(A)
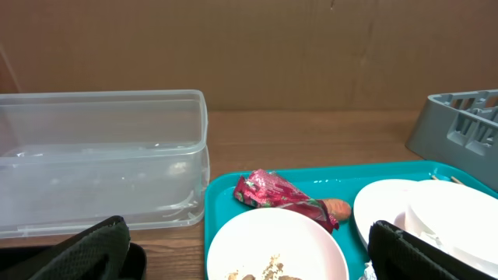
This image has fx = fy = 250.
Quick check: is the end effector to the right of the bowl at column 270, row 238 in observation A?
no
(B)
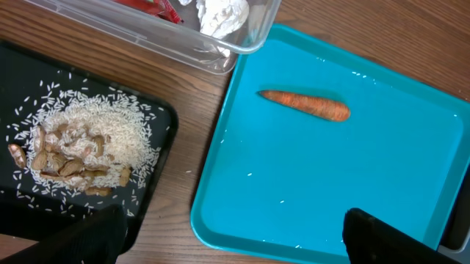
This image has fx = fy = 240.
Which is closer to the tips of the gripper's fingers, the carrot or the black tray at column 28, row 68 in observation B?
the carrot
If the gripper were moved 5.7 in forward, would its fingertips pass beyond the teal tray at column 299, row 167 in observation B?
no
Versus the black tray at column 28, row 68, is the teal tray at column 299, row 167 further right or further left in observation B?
right
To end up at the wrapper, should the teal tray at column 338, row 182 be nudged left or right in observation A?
left
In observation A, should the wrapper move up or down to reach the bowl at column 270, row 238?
down
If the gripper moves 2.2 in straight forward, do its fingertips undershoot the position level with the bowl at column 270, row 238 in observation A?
yes
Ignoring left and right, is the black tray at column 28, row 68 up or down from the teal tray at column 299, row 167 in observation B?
up
